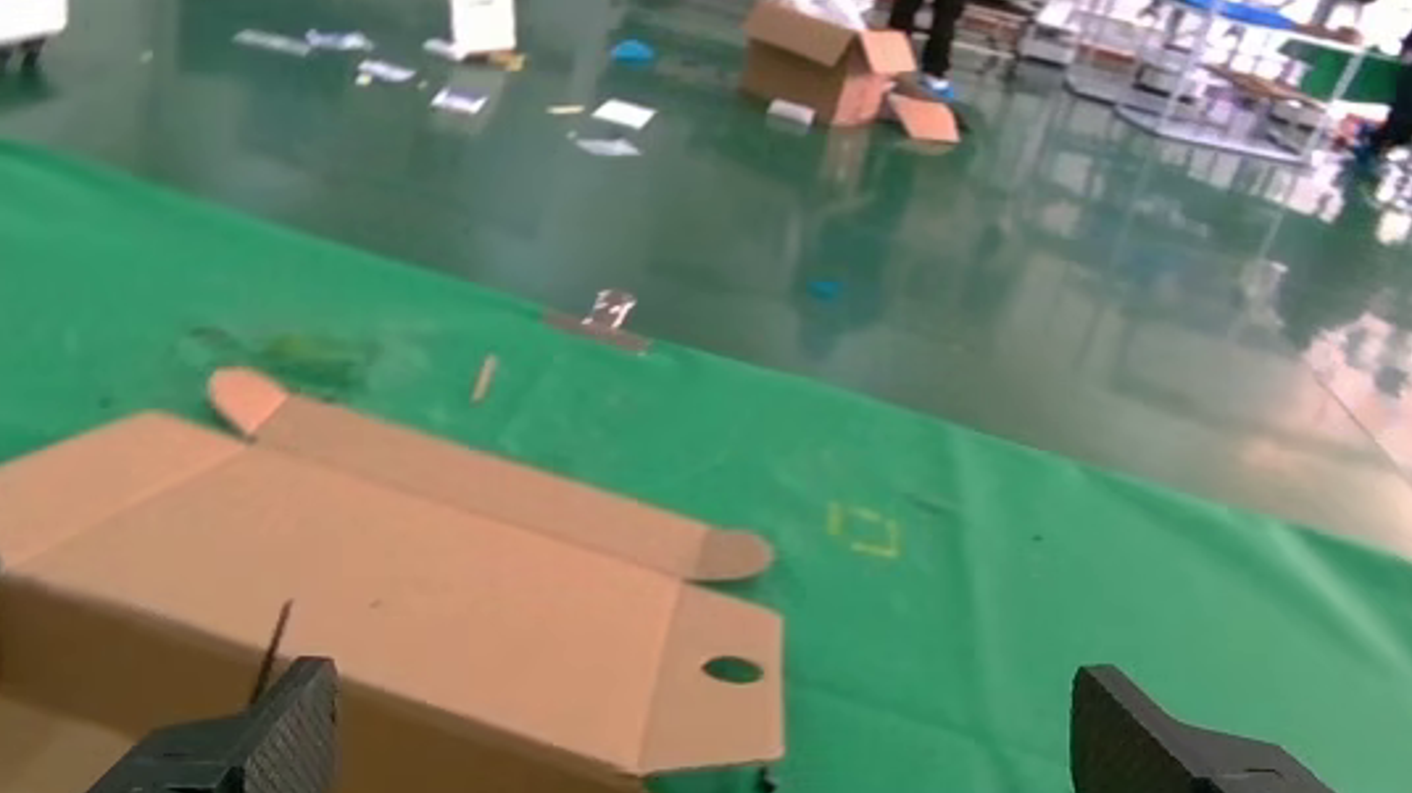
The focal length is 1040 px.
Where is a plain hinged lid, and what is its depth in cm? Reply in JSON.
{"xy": [507, 596], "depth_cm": 43.8}
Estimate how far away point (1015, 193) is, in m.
4.468
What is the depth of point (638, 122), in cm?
421.5
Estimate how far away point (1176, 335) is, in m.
3.405
